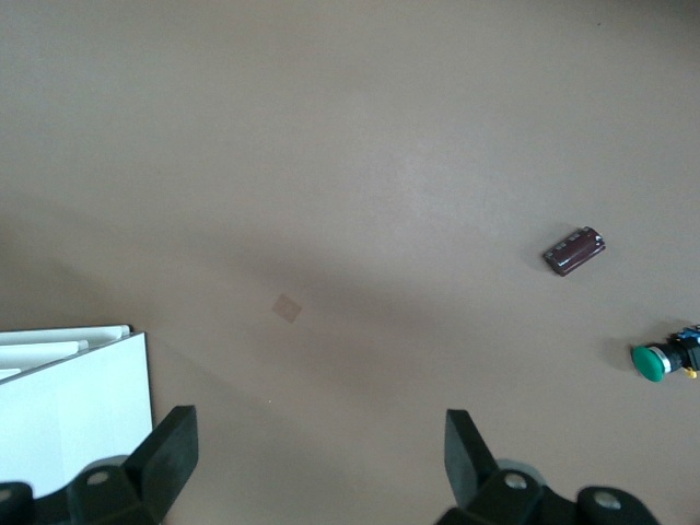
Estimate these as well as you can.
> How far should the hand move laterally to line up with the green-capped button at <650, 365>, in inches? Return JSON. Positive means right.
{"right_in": 12.6}
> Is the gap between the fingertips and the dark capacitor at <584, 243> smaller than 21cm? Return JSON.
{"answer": false}
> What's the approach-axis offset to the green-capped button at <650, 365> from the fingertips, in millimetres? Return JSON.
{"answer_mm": 260}
